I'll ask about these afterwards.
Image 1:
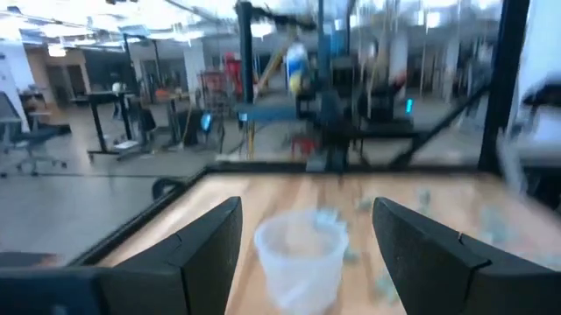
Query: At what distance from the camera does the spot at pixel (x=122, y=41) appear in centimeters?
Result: 348.4 centimetres
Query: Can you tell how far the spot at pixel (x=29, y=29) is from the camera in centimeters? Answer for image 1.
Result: 333.5 centimetres
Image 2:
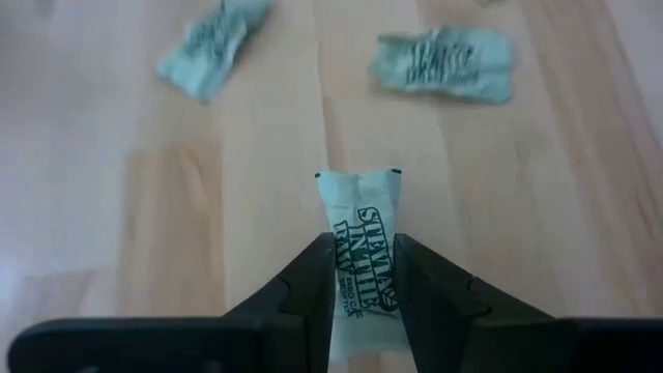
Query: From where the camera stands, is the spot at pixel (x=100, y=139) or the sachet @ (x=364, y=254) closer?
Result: the sachet @ (x=364, y=254)
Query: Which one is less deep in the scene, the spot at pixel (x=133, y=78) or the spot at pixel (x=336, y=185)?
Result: the spot at pixel (x=336, y=185)
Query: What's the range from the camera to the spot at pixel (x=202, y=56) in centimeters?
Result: 14.6 centimetres
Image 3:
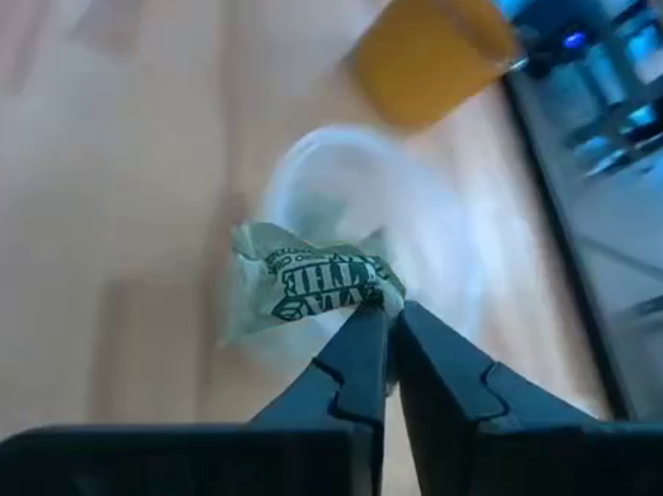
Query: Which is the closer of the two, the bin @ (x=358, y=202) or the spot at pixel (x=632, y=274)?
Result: the bin @ (x=358, y=202)
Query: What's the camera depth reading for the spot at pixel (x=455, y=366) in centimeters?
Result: 7.4 centimetres
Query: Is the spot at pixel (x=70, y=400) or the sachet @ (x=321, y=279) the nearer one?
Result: the sachet @ (x=321, y=279)
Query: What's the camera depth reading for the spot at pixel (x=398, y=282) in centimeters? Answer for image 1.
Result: 8.8 centimetres
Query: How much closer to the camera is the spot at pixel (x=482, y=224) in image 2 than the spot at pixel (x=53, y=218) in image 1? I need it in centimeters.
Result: 197.2 centimetres
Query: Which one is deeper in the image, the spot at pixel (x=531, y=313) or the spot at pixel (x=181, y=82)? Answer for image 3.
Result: the spot at pixel (x=531, y=313)
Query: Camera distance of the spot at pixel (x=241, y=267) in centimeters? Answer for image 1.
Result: 33.9 centimetres
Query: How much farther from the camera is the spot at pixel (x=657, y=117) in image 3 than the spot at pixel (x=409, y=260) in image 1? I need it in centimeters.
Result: 291.9 centimetres
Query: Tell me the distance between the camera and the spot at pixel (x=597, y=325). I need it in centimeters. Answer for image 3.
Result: 43.7 centimetres
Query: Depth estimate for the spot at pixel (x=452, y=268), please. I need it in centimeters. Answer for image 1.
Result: 6.4 centimetres
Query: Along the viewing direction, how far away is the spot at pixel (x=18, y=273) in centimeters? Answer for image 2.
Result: 13.3 centimetres
